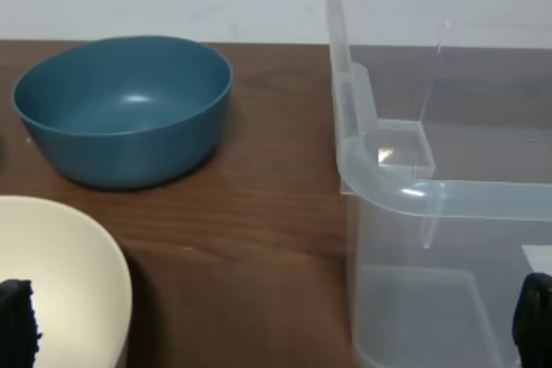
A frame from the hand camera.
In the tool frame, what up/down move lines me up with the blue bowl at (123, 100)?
11.6 centimetres down

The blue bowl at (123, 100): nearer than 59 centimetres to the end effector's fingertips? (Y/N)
Y

